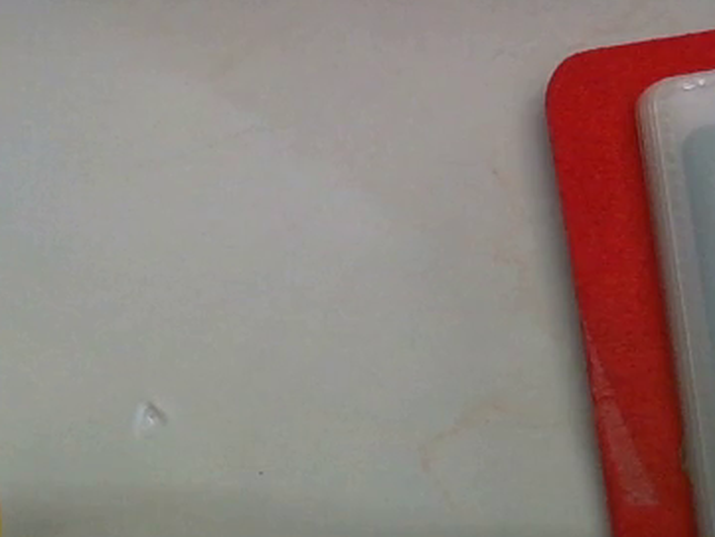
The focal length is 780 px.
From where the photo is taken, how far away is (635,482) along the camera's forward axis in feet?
0.347

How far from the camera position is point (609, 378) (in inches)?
4.17

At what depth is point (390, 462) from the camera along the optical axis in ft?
0.366

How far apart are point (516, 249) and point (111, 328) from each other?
60mm

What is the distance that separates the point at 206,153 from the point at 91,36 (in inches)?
1.01

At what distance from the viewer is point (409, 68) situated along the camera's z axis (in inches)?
4.28

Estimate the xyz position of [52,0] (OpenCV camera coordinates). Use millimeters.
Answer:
(-47, -41, 116)

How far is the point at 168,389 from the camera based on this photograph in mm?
116

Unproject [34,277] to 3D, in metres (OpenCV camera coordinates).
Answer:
(-0.049, 0.001, 0.118)

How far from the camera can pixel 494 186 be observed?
10.8 centimetres

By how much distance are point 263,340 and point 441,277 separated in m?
0.027

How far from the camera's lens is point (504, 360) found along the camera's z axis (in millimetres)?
109

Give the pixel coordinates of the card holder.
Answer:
(613, 322)

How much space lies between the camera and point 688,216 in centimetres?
10.4

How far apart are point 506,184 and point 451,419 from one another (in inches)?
1.32
